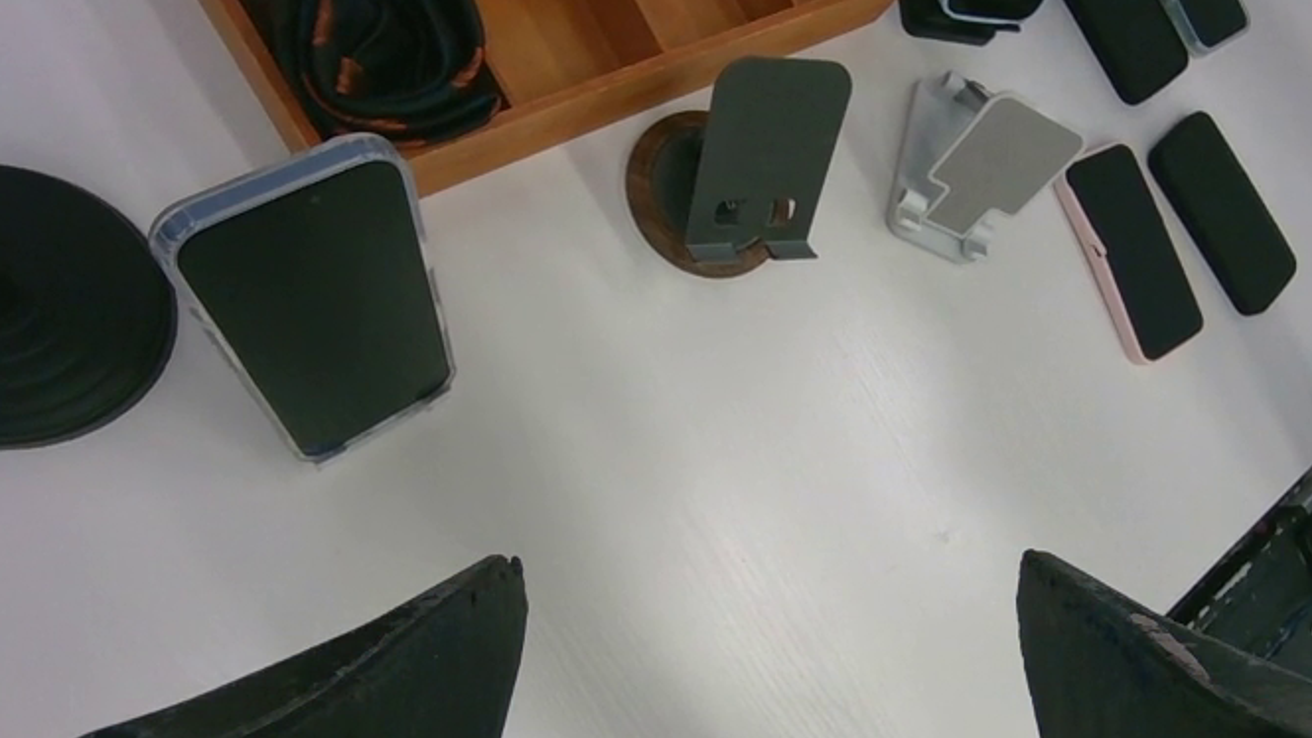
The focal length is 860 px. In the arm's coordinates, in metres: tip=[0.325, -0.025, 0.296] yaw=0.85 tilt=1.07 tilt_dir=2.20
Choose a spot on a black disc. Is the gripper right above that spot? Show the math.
Black disc: at (52, 302)
Going straight down, the gripper lands at: (550, 581)
Gap right in the picture ≈ -0.198 m
Gap up in the picture ≈ 0.109 m
Picture right, in the arm's axes = (cos(yaw), sin(yaw)) = (cos(0.85), sin(0.85)) = (0.660, 0.751)
Picture up, in the arm's axes = (-sin(yaw), cos(yaw)) = (-0.751, 0.660)
Move = gap right * picture right + gap up * picture up = -0.198 * (0.660, 0.751) + 0.109 * (-0.751, 0.660) = (-0.213, -0.077) m
Target = tip + move = (0.325, -0.025) + (-0.213, -0.077) = (0.112, -0.102) m
Length of the move = sqrt((-0.213)^2 + (-0.077)^2) = 0.226 m
Lined up (within 0.02 m)? 0.226 >= 0.02, so no
